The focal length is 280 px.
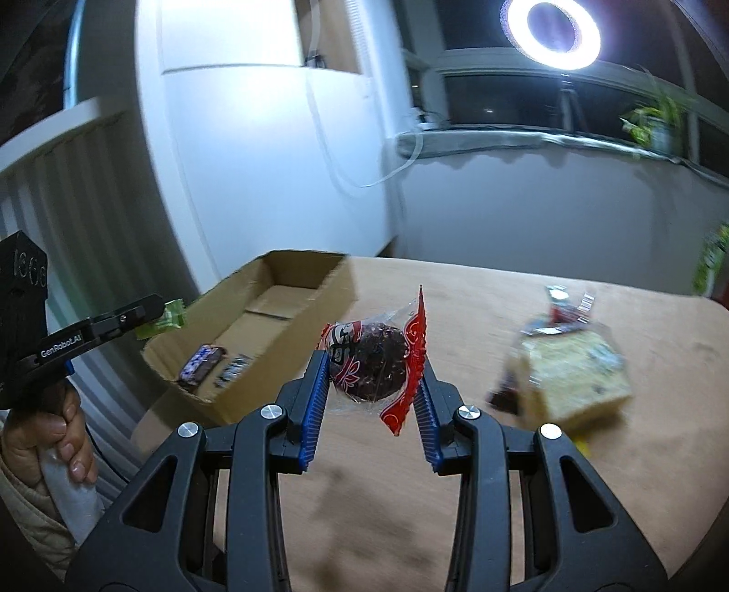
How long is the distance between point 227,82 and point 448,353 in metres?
0.481

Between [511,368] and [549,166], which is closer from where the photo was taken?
[511,368]

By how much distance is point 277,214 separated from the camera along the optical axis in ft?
1.511

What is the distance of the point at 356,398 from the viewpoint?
100 mm

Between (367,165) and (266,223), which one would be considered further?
(367,165)

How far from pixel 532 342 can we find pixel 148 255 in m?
0.524

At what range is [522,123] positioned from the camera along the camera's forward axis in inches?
42.70

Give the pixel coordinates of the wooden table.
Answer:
[410, 516]

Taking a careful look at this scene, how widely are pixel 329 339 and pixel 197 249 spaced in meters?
0.303

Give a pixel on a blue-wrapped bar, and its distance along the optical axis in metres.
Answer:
[203,364], 0.276 metres

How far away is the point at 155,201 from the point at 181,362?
8.44 inches

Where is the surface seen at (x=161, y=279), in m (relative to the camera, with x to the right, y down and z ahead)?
(-0.346, -0.014, 0.384)

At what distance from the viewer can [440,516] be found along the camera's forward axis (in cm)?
13.7

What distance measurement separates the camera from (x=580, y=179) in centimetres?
53.8

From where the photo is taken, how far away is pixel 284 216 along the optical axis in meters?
0.477

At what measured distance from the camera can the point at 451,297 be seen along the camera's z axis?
0.352 metres

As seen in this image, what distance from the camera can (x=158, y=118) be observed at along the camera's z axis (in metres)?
0.226

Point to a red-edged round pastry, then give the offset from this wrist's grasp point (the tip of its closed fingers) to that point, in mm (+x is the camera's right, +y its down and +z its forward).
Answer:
[372, 362], offset (1, -9, -27)

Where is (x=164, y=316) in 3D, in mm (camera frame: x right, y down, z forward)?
(-155, 22, 175)

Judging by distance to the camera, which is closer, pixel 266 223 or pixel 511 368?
pixel 511 368
